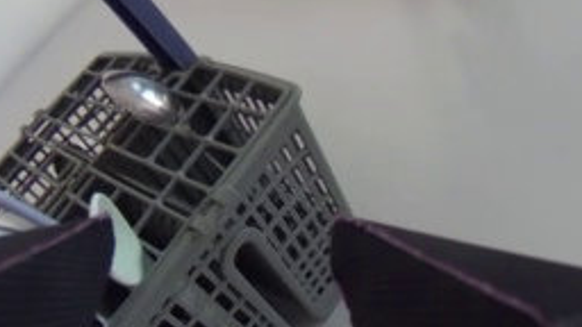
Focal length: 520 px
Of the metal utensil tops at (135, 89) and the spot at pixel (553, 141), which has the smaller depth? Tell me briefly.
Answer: Going with the metal utensil tops at (135, 89).
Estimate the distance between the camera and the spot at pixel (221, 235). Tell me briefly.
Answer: Around 17.6 cm.
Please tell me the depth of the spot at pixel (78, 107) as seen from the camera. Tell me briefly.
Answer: About 24.9 cm from the camera.
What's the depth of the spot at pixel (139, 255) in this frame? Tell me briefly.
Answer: That's 16.1 cm.
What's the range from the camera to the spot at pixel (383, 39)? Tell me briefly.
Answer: Roughly 37.4 cm from the viewpoint.
